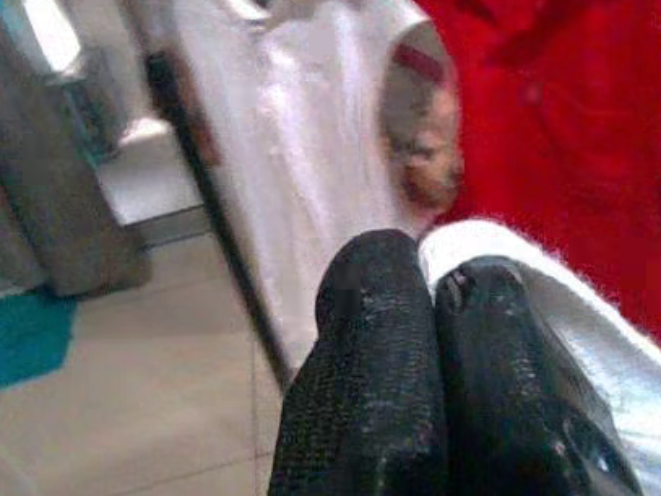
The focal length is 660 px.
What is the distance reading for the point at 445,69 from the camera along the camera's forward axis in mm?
480

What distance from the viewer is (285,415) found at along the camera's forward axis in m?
0.069

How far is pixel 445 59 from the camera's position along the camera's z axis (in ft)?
1.570

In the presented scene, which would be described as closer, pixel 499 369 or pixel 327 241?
pixel 499 369

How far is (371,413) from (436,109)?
459mm

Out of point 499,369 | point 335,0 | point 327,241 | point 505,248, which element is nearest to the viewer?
point 499,369

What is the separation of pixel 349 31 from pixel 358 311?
1.526 ft

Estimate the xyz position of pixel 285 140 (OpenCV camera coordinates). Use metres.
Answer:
(-0.041, -0.098, 0.599)

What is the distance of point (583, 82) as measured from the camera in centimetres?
55.6

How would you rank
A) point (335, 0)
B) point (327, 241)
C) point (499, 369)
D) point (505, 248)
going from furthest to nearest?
point (327, 241)
point (335, 0)
point (505, 248)
point (499, 369)

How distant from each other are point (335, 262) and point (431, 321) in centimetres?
1.6

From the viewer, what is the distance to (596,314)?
9.1 cm

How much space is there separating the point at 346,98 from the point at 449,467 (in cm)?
49.5

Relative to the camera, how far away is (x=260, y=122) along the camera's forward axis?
61.7cm

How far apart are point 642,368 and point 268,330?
0.661m

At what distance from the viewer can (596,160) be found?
57.9cm

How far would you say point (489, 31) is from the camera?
584 millimetres

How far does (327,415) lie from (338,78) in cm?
49.6

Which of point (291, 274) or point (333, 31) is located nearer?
point (333, 31)

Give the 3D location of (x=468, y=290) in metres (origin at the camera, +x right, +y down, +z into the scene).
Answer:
(0.017, 0.005, 0.078)

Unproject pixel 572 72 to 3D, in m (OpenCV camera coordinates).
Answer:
(0.212, -0.153, 0.558)

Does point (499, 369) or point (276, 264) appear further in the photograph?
point (276, 264)

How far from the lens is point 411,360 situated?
65 millimetres
